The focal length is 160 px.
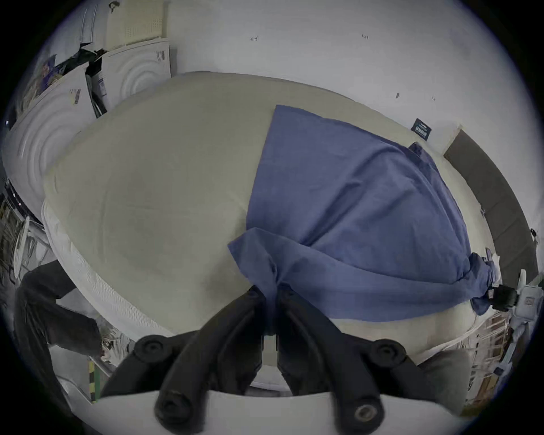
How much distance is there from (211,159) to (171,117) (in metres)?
0.227

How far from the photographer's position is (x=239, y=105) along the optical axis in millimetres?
344

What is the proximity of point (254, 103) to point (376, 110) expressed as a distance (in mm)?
934

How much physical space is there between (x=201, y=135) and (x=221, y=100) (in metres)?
0.213

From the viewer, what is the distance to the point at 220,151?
22.8cm

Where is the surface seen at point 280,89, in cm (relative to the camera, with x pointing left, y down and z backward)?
(-3.5, -52.4, -51.7)

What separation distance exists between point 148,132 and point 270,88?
18.99 inches

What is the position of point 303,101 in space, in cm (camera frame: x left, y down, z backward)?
(-10.6, -39.5, -44.4)

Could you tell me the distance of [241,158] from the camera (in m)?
0.225

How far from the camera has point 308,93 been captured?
559 mm

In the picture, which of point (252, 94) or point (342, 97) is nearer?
point (252, 94)

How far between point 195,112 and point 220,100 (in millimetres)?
103

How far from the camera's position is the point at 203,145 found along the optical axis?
233mm

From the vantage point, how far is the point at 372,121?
49.6 cm

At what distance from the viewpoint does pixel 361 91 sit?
0.703 meters

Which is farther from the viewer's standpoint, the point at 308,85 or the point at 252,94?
the point at 308,85

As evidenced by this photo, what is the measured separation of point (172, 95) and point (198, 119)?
323 mm

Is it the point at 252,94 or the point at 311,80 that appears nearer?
the point at 252,94

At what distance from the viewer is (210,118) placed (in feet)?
0.942

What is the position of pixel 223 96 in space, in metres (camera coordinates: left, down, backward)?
(0.148, -0.367, -0.381)

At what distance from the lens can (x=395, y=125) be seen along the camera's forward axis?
2.177 feet
